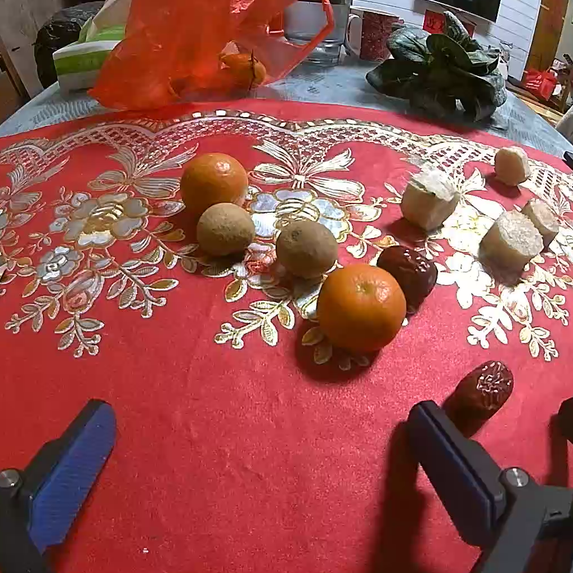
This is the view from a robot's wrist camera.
- To widen the gap between the tangerine near (x=360, y=308) and the small brown fruit near (x=227, y=230) by nudging only the small brown fruit near (x=227, y=230), which side of the small brown fruit near (x=227, y=230) do you touch, right or left, in the camera's view?
- Right
- Which one, the tangerine near (x=360, y=308) or the small brown fruit near (x=227, y=230), is not the leftmost of the two?
- The tangerine
- To centre the orange plastic bag near (x=189, y=33), which direction would be counterproductive to pan, left or right?
- Right
